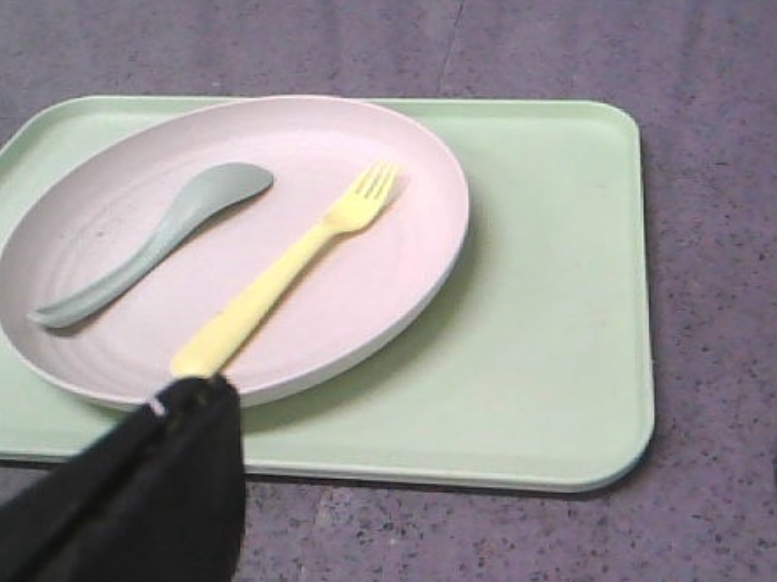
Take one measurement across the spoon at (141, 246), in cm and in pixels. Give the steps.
Real size ≈ 14.0 cm
Opposite edges: (38, 323), (254, 164)
Size in the image = √((254 - 38)² + (323 - 164)²) = 268 px
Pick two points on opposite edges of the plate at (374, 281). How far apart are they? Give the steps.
Real size ≈ 21.9 cm
Opposite edges: (4, 332), (463, 179)
Size in the image = √((463 - 4)² + (332 - 179)²) = 484 px
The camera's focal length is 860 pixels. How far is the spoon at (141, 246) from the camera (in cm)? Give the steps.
Distance = focal length · real size / size in the image = 860 · 14.0 / 268 = 44.9 cm
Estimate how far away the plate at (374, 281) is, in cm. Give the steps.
Distance = focal length · real size / size in the image = 860 · 21.9 / 484 = 38.9 cm
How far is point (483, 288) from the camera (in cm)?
41.8
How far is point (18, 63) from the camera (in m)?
0.643
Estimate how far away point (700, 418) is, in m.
0.355
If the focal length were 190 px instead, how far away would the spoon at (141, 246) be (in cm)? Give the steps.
Distance = focal length · real size / size in the image = 190 · 14.0 / 268 = 9.9 cm
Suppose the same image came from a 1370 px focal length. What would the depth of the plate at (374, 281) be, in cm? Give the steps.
Distance = focal length · real size / size in the image = 1370 · 21.9 / 484 = 62.0 cm
